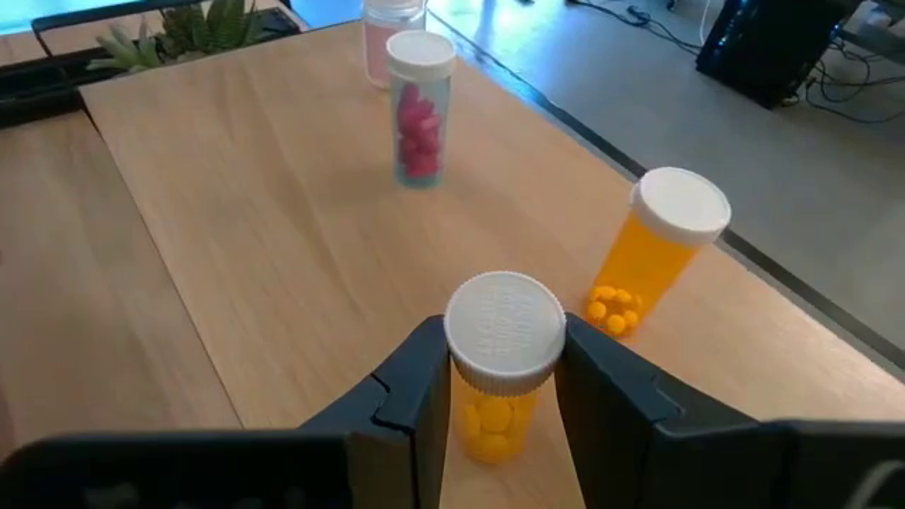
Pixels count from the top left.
(1) Compared with 5.5 cm, is the white cap at x=504, y=320 wider? Write 1 for yes and 0 for no.
Solution: 0
(2) To place the white cap at x=504, y=320 at the pink bottle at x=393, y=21, would a person move it down or up in the picture?
Solution: up
(3) The white cap at x=504, y=320 doesn't move, so does the pink bottle have to travel farther from the camera or closer to the camera to get to it?
Solution: closer
